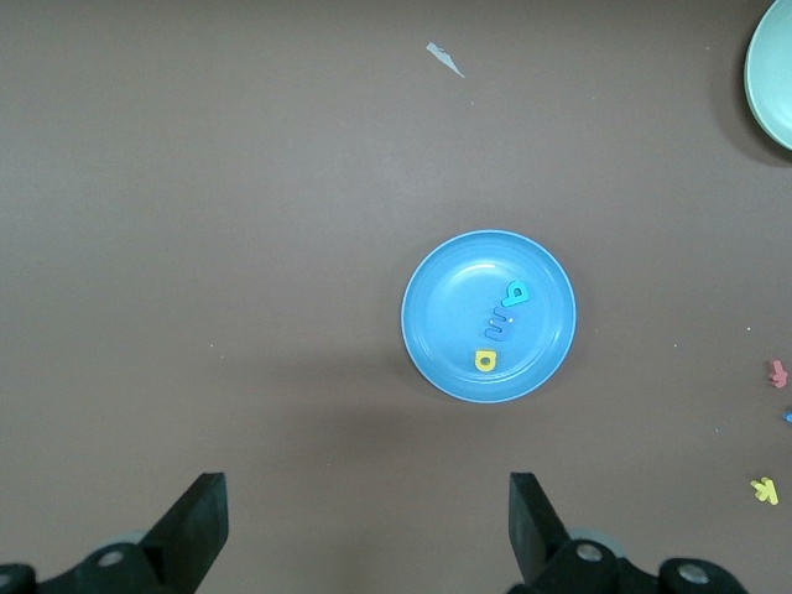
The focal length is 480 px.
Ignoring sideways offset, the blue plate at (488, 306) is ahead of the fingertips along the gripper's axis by 39.6 cm.
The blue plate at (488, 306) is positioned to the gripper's right.
